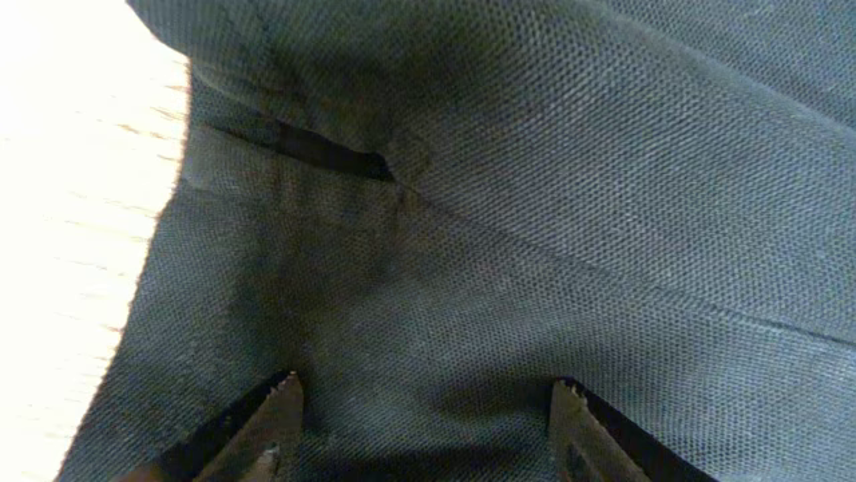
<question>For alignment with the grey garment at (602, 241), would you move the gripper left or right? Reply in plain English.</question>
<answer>Relative to the end effector, the grey garment at (602, 241) falls on the right.</answer>
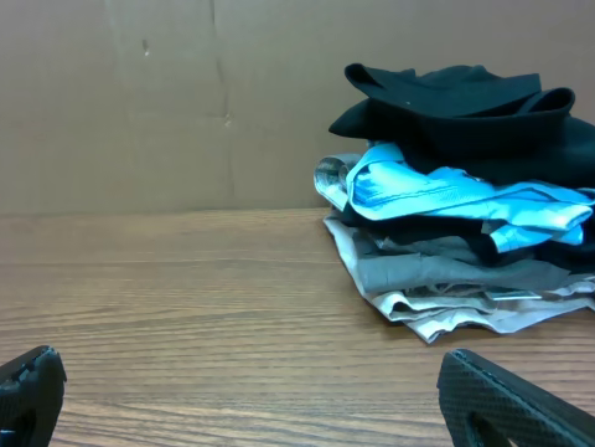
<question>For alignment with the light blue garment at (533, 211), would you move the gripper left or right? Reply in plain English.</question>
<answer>Relative to the end effector, the light blue garment at (533, 211) falls on the right.</answer>
